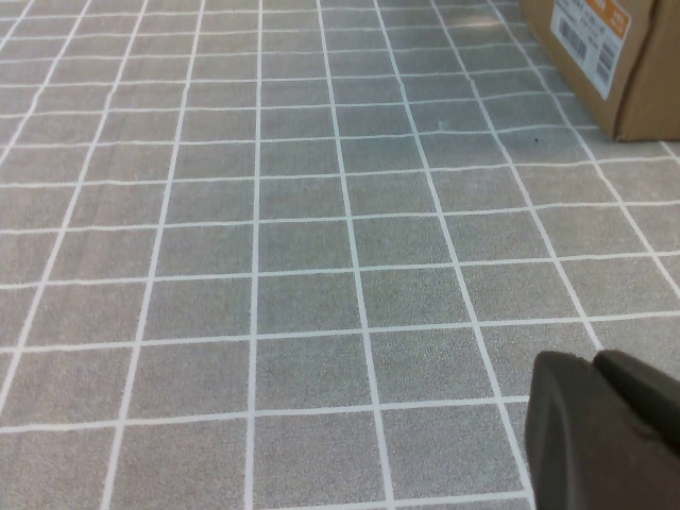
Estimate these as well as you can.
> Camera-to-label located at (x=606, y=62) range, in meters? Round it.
0.38 metres
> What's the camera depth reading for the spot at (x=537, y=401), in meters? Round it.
0.10 metres
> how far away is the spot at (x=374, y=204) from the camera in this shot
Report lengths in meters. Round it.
0.34 metres
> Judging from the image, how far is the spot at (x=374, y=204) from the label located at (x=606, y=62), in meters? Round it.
0.16 metres
